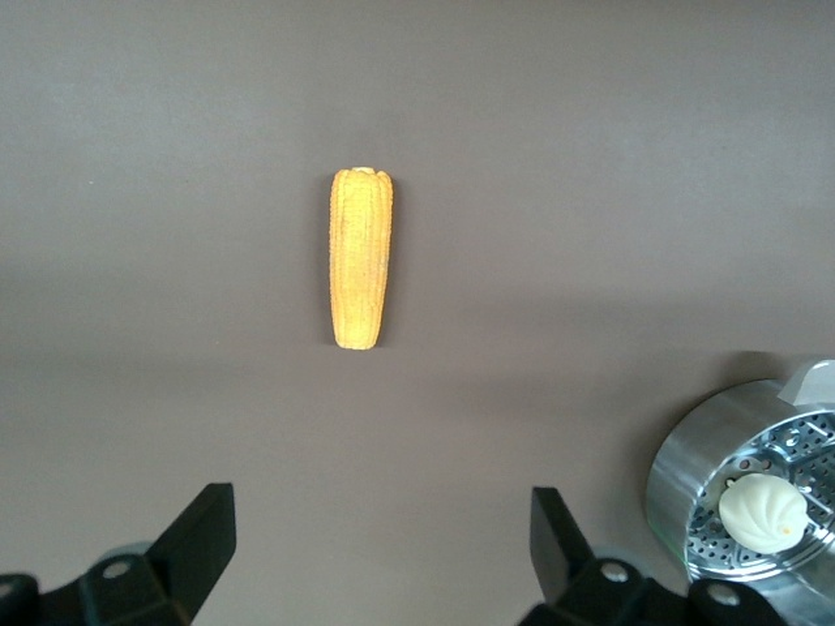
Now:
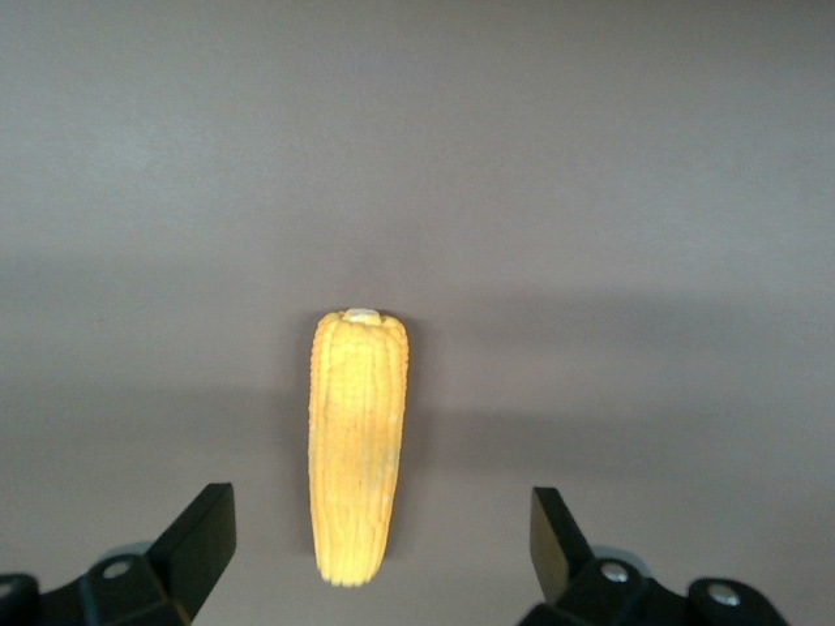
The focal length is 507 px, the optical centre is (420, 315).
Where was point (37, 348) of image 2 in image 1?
[145, 200]
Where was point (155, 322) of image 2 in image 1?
[225, 181]
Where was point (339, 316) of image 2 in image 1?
[349, 169]
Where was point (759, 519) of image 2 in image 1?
[625, 317]
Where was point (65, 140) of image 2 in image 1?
[164, 55]
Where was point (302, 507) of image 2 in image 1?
[323, 310]
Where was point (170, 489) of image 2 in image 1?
[234, 298]
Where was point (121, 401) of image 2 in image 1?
[202, 236]
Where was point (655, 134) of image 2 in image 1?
[551, 54]
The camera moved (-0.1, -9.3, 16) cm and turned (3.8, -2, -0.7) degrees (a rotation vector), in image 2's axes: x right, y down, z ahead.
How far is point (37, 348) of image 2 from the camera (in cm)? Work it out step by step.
In image 1: (145, 200)
Lens distortion: small
With the camera's turn undone = (145, 200) rotated by (-3.8, 2, 0.7) degrees = (172, 233)
Shift in x = 172 - 37 = 135 px
Pixels from centre = 172 - 420 = -248 px
Depth = (focal length * move right - pixels from centre * move ahead) / shift = (507 * (-0.1) - (-248) * 16) / 135 = (-50.7 - (-3968)) / 135 = 3917.3 / 135 = 29.0 cm
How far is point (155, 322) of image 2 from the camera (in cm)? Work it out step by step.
In image 1: (225, 181)
Lens distortion: small
With the camera's turn undone = (225, 181) rotated by (-3.8, 2, 0.7) degrees = (249, 216)
Shift in y = 216 - 322 = -106 px
Pixels from centre = 216 - 315 = -99 px
Depth = (focal length * move down - pixels from centre * move ahead) / shift = (507 * (-9.3) - (-99) * 16) / (-106) = (-4715.1 - (-1584)) / (-106) = -3131.1 / (-106) = 29.5 cm
